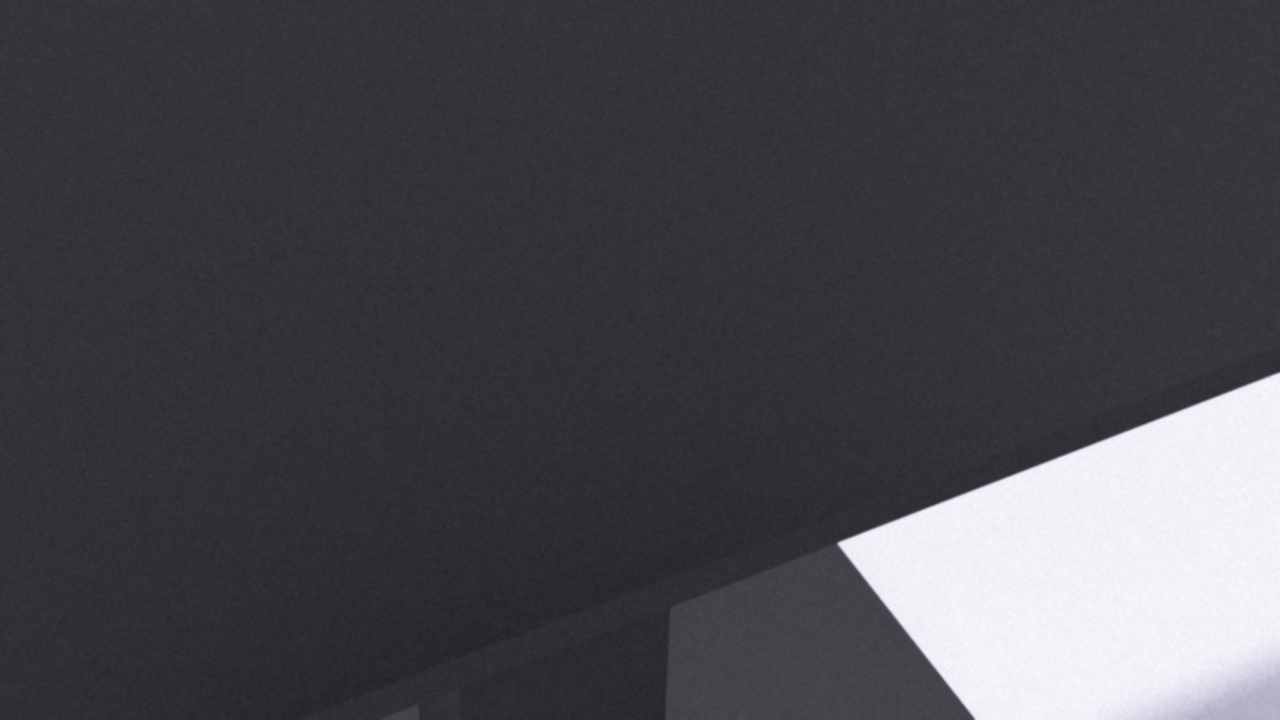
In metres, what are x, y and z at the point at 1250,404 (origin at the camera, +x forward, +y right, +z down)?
(0.795, 0.181, 0.013)

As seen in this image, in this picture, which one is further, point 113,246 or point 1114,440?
point 1114,440

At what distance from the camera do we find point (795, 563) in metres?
0.730

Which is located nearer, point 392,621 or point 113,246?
point 113,246

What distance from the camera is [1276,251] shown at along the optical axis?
2.104 ft

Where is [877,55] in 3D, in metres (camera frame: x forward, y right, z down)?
(0.531, 0.047, -0.060)

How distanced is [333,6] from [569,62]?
0.173 feet

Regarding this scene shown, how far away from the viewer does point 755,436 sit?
1.933ft

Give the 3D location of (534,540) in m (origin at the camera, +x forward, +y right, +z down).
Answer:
(0.575, -0.023, 0.039)

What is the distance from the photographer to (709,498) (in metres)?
0.595

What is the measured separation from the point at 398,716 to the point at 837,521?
0.448 feet

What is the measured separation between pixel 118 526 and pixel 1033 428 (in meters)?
0.232

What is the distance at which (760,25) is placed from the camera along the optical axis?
51.0 centimetres

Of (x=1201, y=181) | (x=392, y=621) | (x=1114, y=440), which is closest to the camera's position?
(x=392, y=621)

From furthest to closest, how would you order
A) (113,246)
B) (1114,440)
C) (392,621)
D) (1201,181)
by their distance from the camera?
(1114,440) > (1201,181) > (392,621) > (113,246)

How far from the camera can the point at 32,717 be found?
53.4 cm

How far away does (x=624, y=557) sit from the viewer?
1.948 ft

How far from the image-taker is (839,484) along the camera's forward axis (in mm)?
615

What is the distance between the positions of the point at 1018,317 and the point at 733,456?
75 millimetres

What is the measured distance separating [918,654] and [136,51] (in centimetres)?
33.3

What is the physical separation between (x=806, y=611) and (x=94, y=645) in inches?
9.55

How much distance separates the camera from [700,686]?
0.698m

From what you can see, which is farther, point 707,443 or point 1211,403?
point 1211,403
